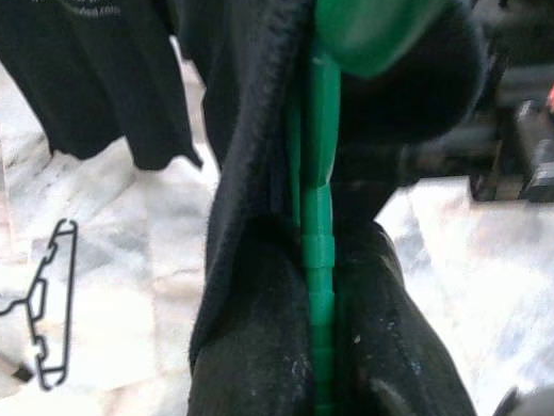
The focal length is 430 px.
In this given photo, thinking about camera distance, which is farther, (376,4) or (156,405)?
(156,405)

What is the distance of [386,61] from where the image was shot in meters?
0.069

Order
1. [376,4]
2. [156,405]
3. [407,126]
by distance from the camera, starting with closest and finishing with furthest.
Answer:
[376,4], [407,126], [156,405]

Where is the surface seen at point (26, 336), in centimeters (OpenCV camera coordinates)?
(-50.9, 26.0, 84.9)

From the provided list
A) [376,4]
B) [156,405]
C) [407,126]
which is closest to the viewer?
[376,4]

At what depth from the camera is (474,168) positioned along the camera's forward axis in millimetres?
137

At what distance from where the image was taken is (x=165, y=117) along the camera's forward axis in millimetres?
807

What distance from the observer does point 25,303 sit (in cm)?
88.0

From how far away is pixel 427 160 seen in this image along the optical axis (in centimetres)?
14.1

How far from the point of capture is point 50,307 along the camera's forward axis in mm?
875

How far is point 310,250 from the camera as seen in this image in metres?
0.071

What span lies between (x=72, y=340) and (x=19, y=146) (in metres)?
0.537

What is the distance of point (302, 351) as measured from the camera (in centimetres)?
5.8

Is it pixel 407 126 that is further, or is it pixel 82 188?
pixel 82 188

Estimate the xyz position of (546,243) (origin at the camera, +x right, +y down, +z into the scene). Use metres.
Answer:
(0.588, 0.078, 0.933)

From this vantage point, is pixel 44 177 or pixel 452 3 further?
pixel 44 177

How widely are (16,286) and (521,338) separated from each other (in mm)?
1049

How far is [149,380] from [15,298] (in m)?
0.347

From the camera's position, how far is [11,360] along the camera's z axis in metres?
0.800

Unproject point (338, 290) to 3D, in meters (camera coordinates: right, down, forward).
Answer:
(0.010, 0.014, 0.070)

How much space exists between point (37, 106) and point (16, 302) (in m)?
0.410

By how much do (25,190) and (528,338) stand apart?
3.792ft
